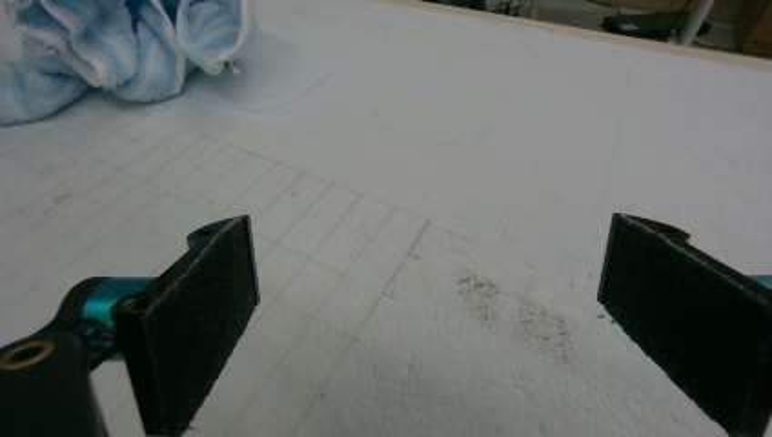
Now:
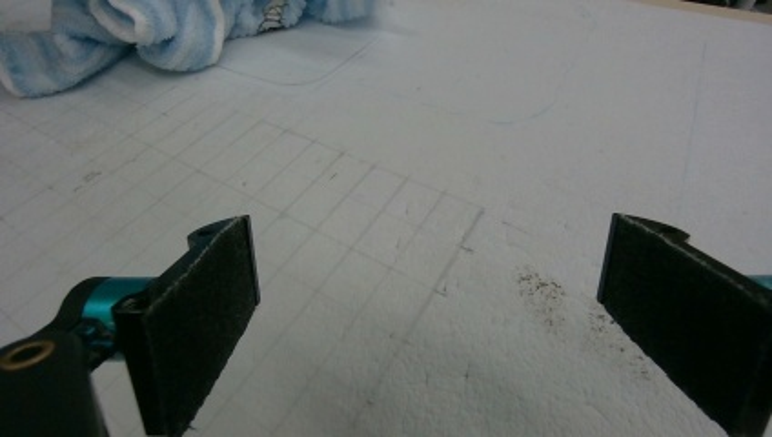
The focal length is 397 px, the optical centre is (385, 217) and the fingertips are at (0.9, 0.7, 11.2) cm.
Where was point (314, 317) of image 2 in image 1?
[272, 320]
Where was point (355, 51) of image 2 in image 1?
[317, 81]
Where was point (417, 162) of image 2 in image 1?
[372, 180]
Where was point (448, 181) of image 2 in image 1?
[399, 196]
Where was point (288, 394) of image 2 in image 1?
[247, 389]
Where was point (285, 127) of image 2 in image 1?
[250, 151]
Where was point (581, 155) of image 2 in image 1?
[519, 171]
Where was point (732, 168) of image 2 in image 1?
[648, 180]
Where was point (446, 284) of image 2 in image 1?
[394, 288]
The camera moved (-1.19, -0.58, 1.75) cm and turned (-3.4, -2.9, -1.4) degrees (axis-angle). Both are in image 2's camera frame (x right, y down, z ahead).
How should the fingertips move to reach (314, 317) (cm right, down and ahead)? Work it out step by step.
In image 1: (272, 320)
Lens distortion: small
Corrected for the turn = (272, 320) rotated by (3.4, 2.9, 1.4) degrees = (293, 292)
Disparity in y = 292 - 317 = -25 px
Pixels from centre = 292 - 217 = 75 px
Depth = (focal length × move down - pixels from centre × move ahead) / disparity = (397 × (-0.58) - 75 × 1.75) / (-25) = (-230.26 - 131.25) / (-25) = -361.51 / (-25) = 14.5 cm
Right of the camera = (x - centre x) × depth / focal length = (314 - 385) × 14.5 / 397 = -2.6 cm
Down from the camera = (y - centre y) × depth / focal length = (317 - 217) × 14.5 / 397 = 3.7 cm
From the fingertips = (right, down, depth) - fingertips = (-2.6, 3.7, 14.5) - (0.9, 0.7, 11.2) = (-3.5, 3.0, 3.3) cm
Between the fingers? no
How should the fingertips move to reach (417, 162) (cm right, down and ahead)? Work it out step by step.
In image 1: (372, 180)
Lens distortion: small
Corrected for the turn = (372, 180) rotated by (3.4, 2.9, 1.4) degrees = (393, 156)
Disparity in x = 393 - 417 = -24 px
Pixels from centre = 393 - 385 = 8 px
Depth = (focal length × move right - pixels from centre × move ahead) / disparity = (397 × (-1.19) - 8 × 1.75) / (-24) = (-472.43 - 14) / (-24) = -486.43 / (-24) = 20.3 cm
Right of the camera = (x - centre x) × depth / focal length = (417 - 385) × 20.3 / 397 = 1.6 cm
Down from the camera = (y - centre y) × depth / focal length = (162 - 217) × 20.3 / 397 = -2.8 cm
From the fingertips = (right, down, depth) - fingertips = (1.6, -2.8, 20.3) - (0.9, 0.7, 11.2) = (0.7, -3.5, 9.1) cm
Between the fingers? no
